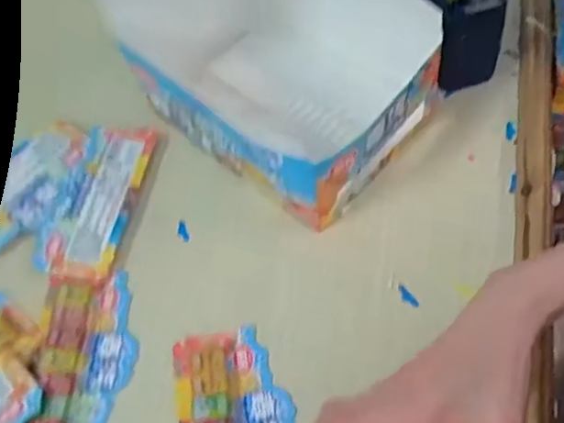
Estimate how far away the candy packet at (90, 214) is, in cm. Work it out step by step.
Edge pixels: (119, 129), (65, 278)
True size ≈ 13.1 cm
Size in pixels = √((119 − 65)² + (278 − 129)²) = 158 px
Focal length ≈ 580 px
Depth = focal length × true size / size in pixels = 580 × 13.1 / 158 = 48.1 cm
